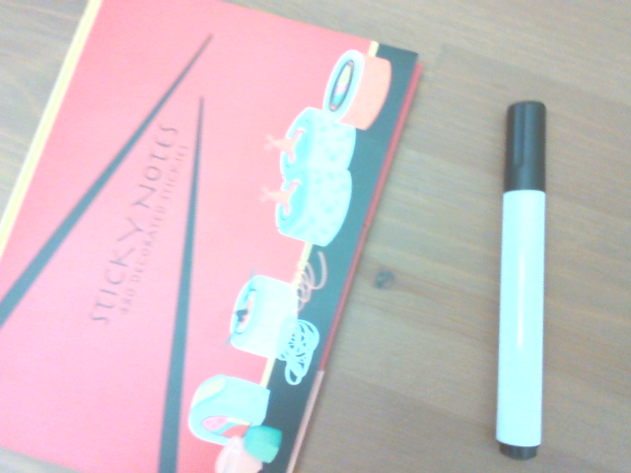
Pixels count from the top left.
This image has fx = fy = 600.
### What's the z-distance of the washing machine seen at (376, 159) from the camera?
There isn't a washing machine in this view.

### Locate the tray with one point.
I can't spot any tray.

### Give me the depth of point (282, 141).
Roughly 22.6 centimetres from the viewpoint.

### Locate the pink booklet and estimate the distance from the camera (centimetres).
(198, 246), 22.2 centimetres

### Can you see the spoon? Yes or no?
No.

